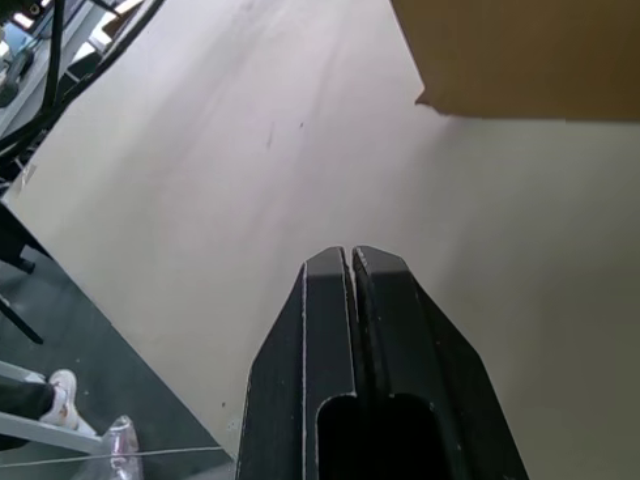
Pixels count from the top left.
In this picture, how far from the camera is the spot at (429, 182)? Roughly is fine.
around 18 cm
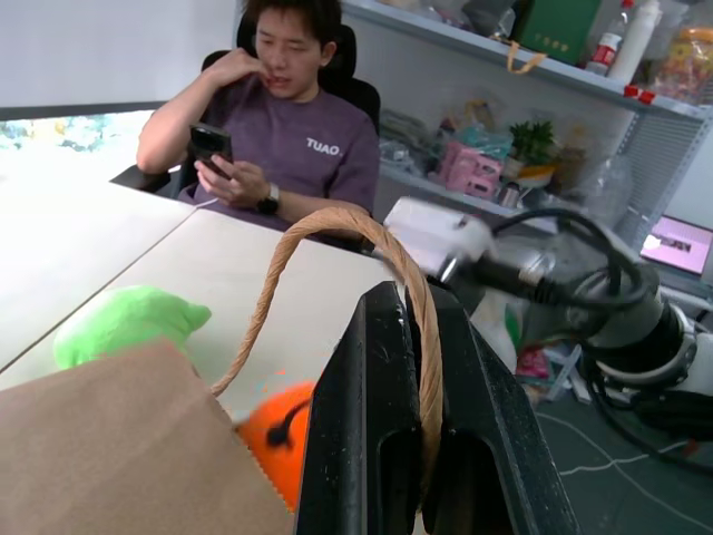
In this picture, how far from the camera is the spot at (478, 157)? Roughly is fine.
around 143 cm
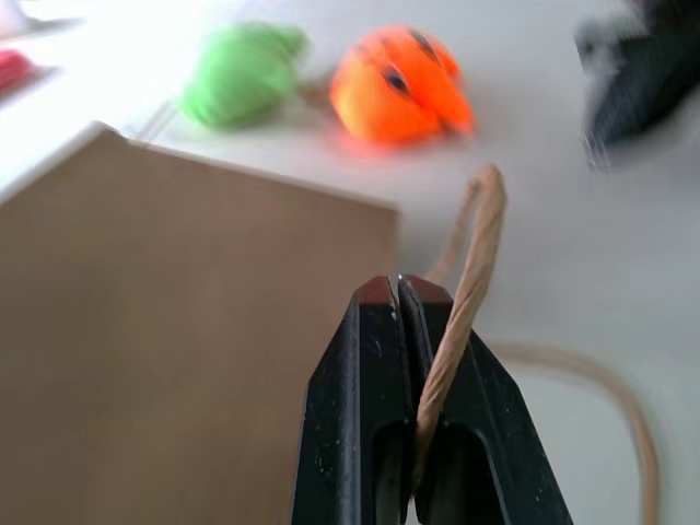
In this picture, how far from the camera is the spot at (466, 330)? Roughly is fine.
around 6 cm
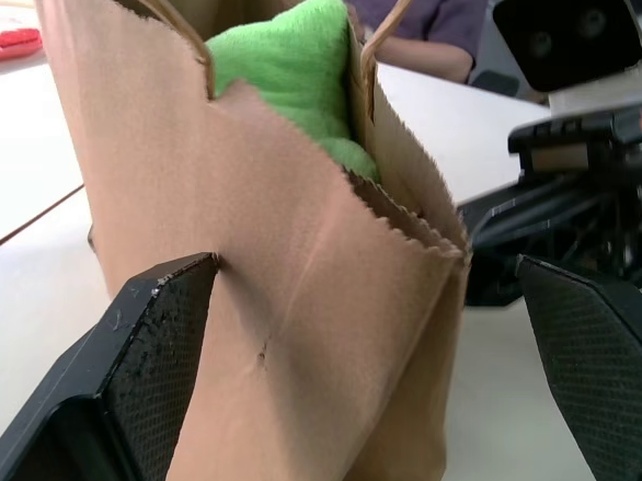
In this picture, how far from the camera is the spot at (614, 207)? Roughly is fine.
around 13 cm
